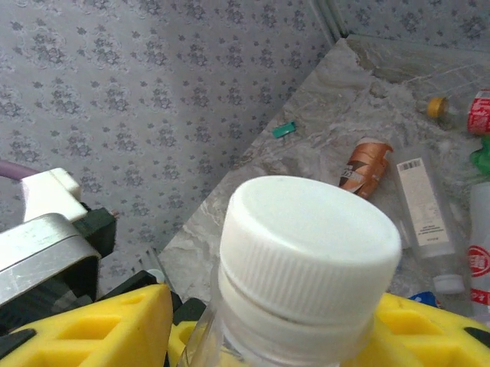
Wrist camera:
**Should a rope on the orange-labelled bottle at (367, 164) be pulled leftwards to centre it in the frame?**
yes

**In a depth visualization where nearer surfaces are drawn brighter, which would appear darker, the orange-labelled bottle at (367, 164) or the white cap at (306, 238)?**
the orange-labelled bottle

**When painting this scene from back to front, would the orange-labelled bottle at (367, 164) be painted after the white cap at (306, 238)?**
no

